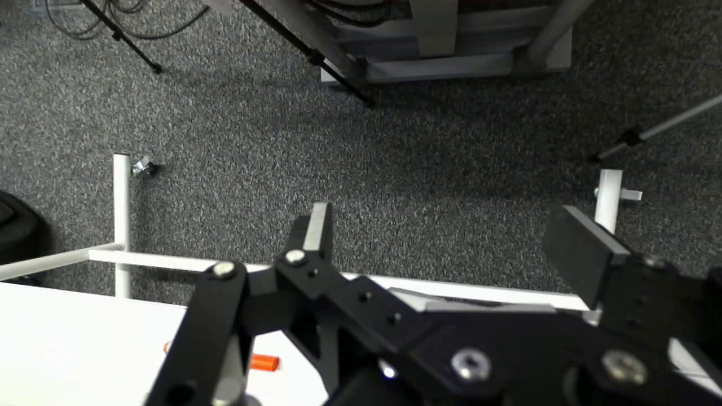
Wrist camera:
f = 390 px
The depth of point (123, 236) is 44.6 inches.
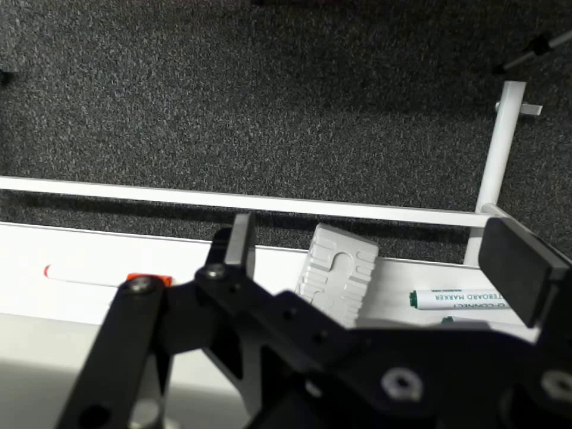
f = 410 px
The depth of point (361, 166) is 40.6 inches.
